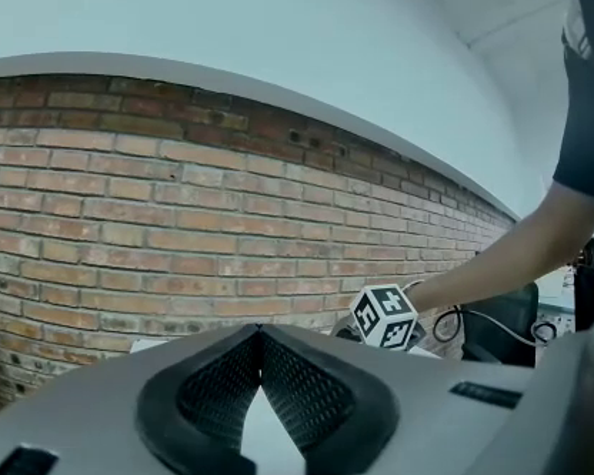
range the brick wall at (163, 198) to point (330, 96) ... 52.4 cm
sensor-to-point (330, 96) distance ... 52.4 cm
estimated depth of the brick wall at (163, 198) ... 46.5 cm
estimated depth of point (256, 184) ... 58.1 cm
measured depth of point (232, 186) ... 54.8 cm
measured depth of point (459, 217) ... 118.6 cm
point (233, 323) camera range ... 57.4 cm
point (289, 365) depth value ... 8.5 cm
